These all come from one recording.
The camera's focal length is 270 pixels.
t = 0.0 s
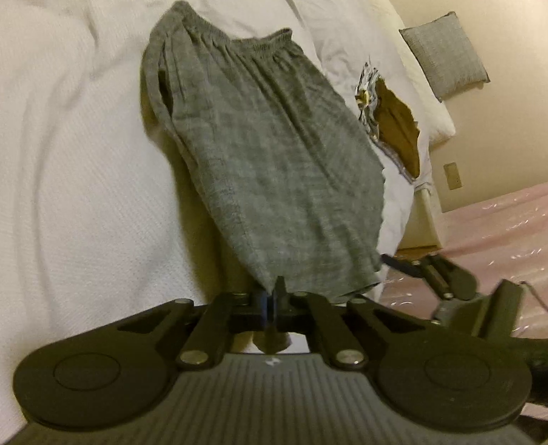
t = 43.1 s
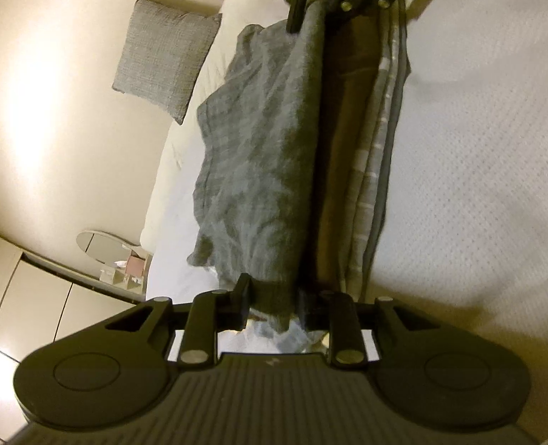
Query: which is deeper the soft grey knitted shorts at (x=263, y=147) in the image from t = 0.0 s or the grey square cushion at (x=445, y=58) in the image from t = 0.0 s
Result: the grey square cushion
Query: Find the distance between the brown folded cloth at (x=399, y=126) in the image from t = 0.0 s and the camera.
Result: 658 millimetres
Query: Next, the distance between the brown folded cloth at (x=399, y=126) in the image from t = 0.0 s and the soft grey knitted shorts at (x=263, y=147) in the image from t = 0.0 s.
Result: 574 millimetres
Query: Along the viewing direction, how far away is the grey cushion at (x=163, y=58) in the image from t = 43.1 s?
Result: 662 millimetres
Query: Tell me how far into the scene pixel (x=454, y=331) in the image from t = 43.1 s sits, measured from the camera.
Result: 59 millimetres
